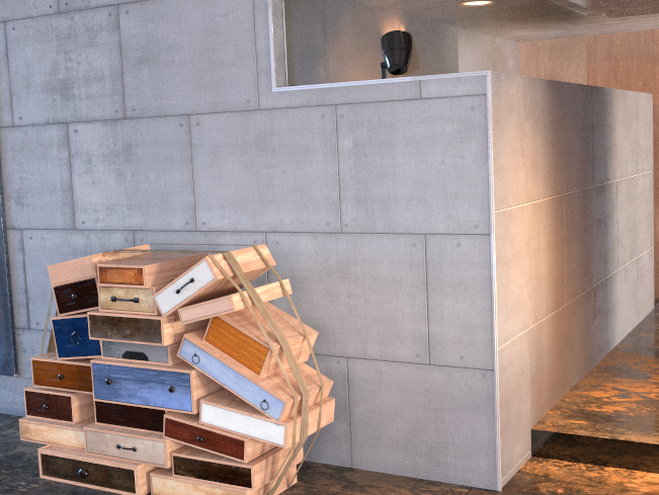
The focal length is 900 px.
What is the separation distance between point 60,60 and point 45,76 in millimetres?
174

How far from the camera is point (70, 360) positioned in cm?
514

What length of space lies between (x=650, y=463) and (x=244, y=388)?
2.20m

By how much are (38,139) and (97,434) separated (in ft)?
6.98

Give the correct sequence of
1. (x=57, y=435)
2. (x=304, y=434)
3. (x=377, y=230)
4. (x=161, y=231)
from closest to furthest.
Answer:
(x=304, y=434), (x=377, y=230), (x=57, y=435), (x=161, y=231)

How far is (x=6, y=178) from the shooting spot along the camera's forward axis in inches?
243

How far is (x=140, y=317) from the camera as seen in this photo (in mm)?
4674

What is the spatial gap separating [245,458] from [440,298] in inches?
50.4

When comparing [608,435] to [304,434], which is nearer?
[304,434]

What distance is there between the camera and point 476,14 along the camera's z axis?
4.77 m

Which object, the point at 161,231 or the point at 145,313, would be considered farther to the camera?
the point at 161,231

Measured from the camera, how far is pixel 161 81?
5.41m

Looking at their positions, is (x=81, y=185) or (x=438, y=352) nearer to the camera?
(x=438, y=352)

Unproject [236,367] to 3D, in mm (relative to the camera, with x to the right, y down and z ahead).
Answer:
(-461, 598, 4468)

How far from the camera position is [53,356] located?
207 inches

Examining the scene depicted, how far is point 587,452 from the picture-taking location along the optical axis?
4924 millimetres

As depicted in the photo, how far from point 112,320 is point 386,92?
1.87 m

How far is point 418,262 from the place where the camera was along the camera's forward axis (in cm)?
470

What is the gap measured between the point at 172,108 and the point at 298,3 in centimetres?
101

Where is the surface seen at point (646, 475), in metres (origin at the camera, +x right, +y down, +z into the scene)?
(1.68, 1.21, 4.73)

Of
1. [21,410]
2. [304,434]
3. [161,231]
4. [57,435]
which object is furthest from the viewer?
[21,410]

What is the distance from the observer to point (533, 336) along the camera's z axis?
510 centimetres

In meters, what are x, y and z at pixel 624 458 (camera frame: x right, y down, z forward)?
(1.60, 1.14, 4.83)
